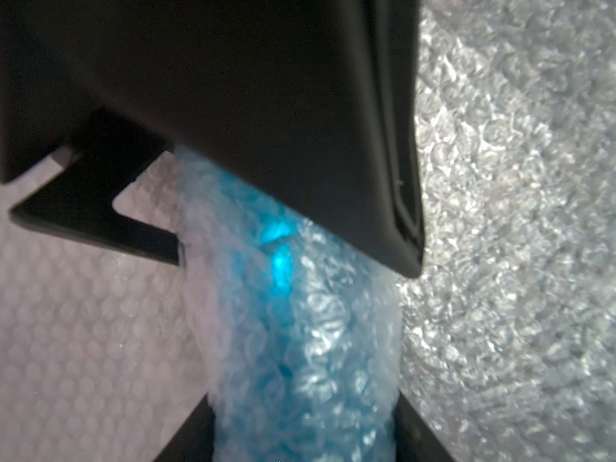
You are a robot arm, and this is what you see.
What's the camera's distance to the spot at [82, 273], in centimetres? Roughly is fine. 12cm
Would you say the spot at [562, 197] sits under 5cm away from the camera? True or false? False
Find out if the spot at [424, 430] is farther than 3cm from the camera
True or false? True
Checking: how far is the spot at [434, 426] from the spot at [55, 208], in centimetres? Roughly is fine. 15cm
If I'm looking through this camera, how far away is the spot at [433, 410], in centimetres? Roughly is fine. 11cm
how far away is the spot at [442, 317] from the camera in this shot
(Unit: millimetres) 107mm
